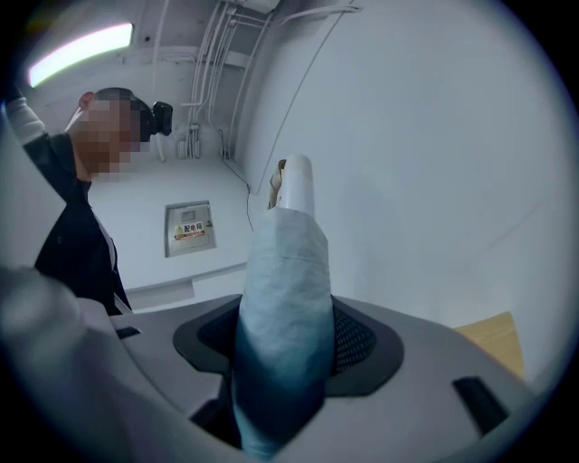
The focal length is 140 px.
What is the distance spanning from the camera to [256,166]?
53.31 inches

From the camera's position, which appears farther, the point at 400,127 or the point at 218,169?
the point at 218,169

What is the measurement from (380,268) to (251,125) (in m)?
1.793

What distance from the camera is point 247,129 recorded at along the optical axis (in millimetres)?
1430

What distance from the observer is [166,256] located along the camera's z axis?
3.068 ft

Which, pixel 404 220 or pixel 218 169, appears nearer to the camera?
pixel 404 220

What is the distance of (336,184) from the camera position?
0.613 meters

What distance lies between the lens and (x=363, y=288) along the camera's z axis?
569 millimetres

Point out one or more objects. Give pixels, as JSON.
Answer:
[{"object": "folded umbrella", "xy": [280, 307]}]

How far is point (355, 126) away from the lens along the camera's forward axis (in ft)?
1.510

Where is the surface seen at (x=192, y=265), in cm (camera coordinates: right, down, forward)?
(-82.5, 30.1, 99.5)

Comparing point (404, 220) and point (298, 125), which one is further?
point (298, 125)

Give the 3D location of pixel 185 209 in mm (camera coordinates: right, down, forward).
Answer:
(-1102, -220, 1241)

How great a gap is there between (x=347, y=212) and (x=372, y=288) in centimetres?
36.3

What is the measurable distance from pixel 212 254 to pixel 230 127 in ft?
5.339

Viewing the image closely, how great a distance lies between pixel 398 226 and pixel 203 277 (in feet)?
4.425

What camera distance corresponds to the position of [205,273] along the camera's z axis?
1.022 m

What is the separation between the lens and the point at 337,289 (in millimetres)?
705
